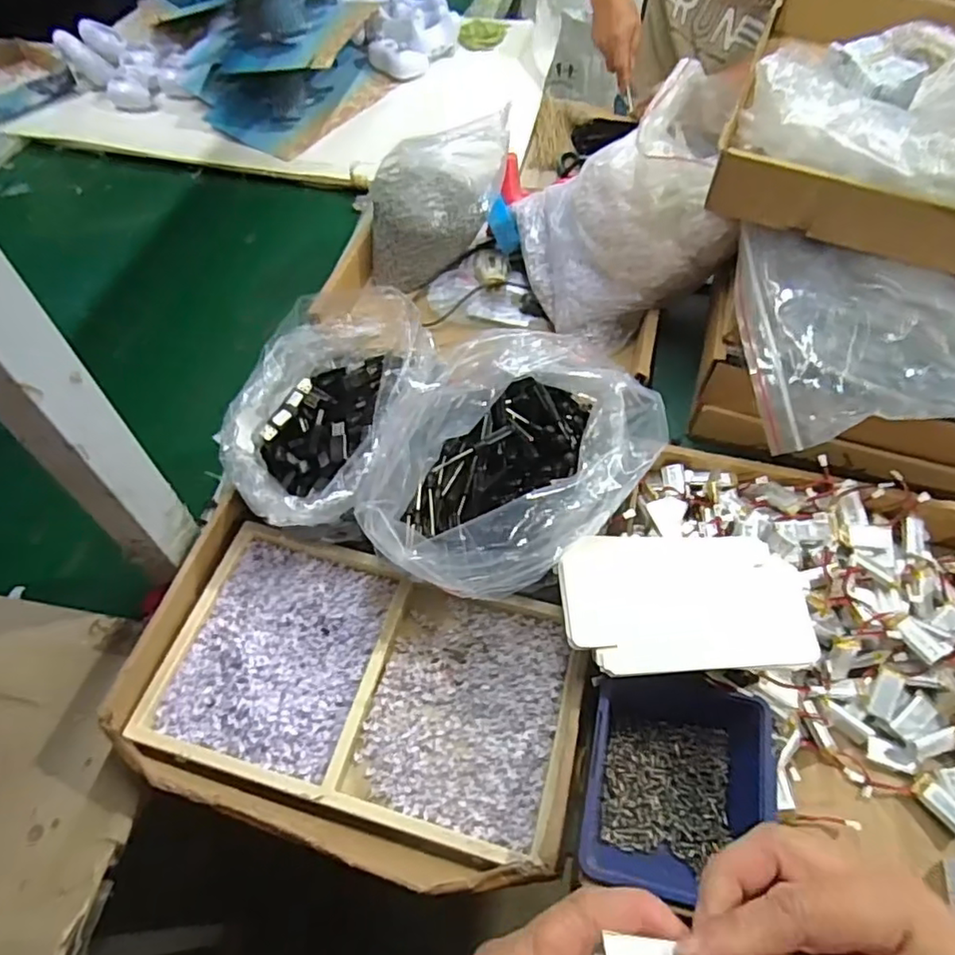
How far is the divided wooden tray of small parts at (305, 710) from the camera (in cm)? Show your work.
Opposite edges: (134, 645), (571, 800)
True size ≈ 36.7 cm
Size in the image = √((571 − 134)² + (800 − 645)²) = 464 px
Focal length ≈ 620 px
Depth = focal length × true size ÷ size in the image = 620 × 36.7 ÷ 464 = 49.0 cm
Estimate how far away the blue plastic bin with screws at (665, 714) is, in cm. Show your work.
Opposite edges: (682, 674), (682, 909)
True size ≈ 17.1 cm
Size in the image = 909 − 674 = 235 px
Depth = focal length × true size ÷ size in the image = 620 × 17.1 ÷ 235 = 45.1 cm
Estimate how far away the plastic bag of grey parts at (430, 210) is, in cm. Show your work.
Opposite edges: (509, 106), (374, 284)
True size ≈ 27.3 cm
Size in the image = √((509 − 374)² + (284 − 106)²) = 223 px
Depth = focal length × true size ÷ size in the image = 620 × 27.3 ÷ 223 = 75.9 cm
